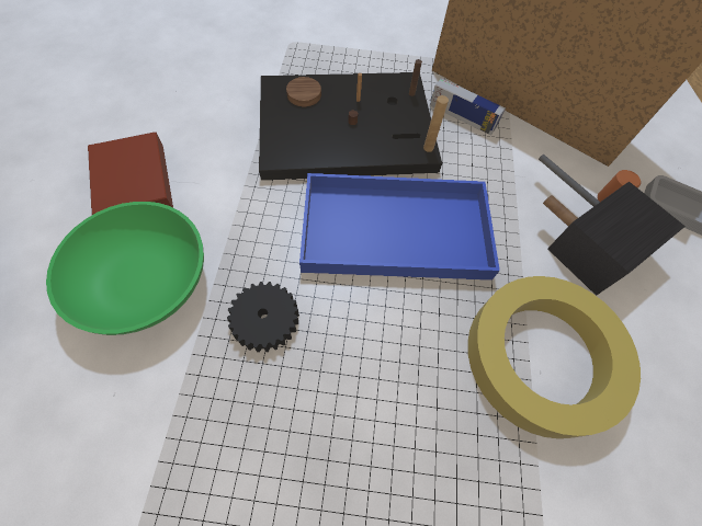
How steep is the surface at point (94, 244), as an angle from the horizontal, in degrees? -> 50 deg
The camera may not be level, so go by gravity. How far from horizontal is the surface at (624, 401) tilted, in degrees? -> 0 deg
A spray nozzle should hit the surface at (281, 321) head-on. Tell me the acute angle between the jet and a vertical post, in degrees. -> 0 deg
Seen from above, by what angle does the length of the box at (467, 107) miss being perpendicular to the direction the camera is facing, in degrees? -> 34 deg
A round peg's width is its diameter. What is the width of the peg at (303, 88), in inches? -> 1.4 inches
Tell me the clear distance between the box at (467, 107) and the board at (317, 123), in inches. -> 0.3 inches
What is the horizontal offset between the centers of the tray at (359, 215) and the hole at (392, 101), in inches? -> 5.8 inches
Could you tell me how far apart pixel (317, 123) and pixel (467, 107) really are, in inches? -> 5.9 inches
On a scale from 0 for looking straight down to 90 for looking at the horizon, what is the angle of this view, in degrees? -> 28 deg
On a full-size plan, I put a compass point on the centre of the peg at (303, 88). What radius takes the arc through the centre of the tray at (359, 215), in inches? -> 6.9 inches
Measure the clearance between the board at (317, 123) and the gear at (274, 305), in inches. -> 4.3 inches
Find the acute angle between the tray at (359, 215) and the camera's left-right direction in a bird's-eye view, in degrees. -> 1 deg
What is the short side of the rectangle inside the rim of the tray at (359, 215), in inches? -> 3.3 inches
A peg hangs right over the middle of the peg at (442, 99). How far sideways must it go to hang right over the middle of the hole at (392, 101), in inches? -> 2.7 inches
